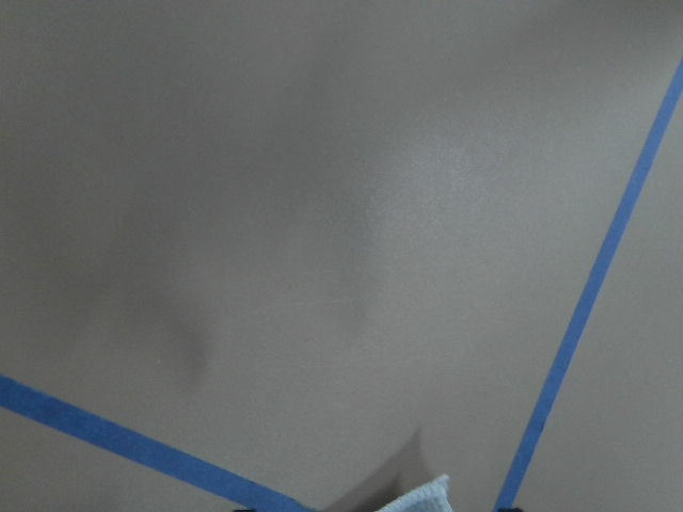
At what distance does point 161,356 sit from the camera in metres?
0.197

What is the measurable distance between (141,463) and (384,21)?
21.8 cm

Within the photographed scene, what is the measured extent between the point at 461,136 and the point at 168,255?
148 mm

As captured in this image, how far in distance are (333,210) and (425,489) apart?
0.451ft

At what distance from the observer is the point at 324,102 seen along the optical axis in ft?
0.723

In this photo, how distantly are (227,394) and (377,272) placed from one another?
84 millimetres

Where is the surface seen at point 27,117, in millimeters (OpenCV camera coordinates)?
(-116, -52, 183)

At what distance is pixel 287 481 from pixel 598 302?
187 millimetres

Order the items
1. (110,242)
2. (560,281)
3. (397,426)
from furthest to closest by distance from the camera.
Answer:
(560,281) → (397,426) → (110,242)

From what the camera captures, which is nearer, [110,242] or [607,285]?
[110,242]

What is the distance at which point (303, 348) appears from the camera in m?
0.216

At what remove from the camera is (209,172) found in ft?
0.670

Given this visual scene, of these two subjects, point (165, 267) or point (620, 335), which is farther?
point (620, 335)

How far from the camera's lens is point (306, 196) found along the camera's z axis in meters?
0.217

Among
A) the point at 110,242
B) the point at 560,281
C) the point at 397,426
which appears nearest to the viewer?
the point at 110,242

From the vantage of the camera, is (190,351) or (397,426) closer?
(190,351)

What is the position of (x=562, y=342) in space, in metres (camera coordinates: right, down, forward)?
(0.117, 0.045, 0.262)

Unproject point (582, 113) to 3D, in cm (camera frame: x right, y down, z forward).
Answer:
(13.0, -7.8, 26.8)

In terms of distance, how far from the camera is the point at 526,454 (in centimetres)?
25.4

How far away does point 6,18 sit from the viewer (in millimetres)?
181

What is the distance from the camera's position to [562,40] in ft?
0.865

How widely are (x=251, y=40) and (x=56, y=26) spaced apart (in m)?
0.074

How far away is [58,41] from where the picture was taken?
0.611ft
